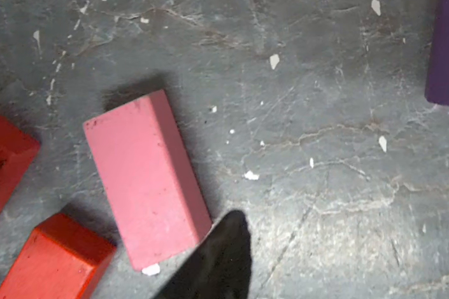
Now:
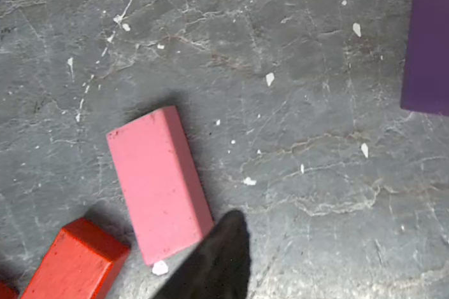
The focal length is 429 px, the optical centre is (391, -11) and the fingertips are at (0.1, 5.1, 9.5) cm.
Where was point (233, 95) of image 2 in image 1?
[231, 79]
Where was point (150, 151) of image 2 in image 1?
[136, 144]
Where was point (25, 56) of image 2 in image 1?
out of view
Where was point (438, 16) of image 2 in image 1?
out of view
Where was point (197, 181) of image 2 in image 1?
[191, 177]
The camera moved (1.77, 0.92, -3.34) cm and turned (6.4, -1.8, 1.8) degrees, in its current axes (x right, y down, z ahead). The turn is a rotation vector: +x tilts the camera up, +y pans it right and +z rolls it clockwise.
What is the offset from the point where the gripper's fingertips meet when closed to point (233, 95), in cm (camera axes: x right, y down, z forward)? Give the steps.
Same point in image 1: (231, 79)
Lens distortion: small
Corrected for the turn = (231, 79) rotated by (-6.4, 1.8, -1.8) degrees = (245, 134)
Parallax in y = 134 - 95 = 39 px
Pixels from centre = 134 - (-11) = 145 px
Depth = (focal length · move down - pixels from centre · move ahead) / parallax = (429 · 0.92 - 145 · (-3.34)) / 39 = (394.68 - (-484.3)) / 39 = 878.98 / 39 = 22.5 cm
Right of the camera ≈ -8.3 cm
Down from the camera ≈ 5.2 cm
Offset = (right, down, depth) - fingertips = (-8.3, 5.2, 22.5) - (0.1, 5.1, 9.5) = (-8.4, 0.1, 13.0) cm
Between the fingers? no
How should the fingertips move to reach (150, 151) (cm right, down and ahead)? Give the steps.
Same point in image 1: (136, 144)
Lens distortion: small
Corrected for the turn = (136, 144) rotated by (-6.4, 1.8, -1.8) degrees = (148, 205)
Parallax in y = 205 - 151 = 54 px
Pixels from centre = 205 - (-11) = 216 px
Depth = (focal length · move down - pixels from centre · move ahead) / parallax = (429 · 0.92 - 216 · (-3.34)) / 54 = (394.68 - (-721.44)) / 54 = 1116.12 / 54 = 20.7 cm
Right of the camera ≈ -11.6 cm
Down from the camera ≈ 7.3 cm
Offset = (right, down, depth) - fingertips = (-11.6, 7.3, 20.7) - (0.1, 5.1, 9.5) = (-11.7, 2.2, 11.2) cm
Between the fingers? no
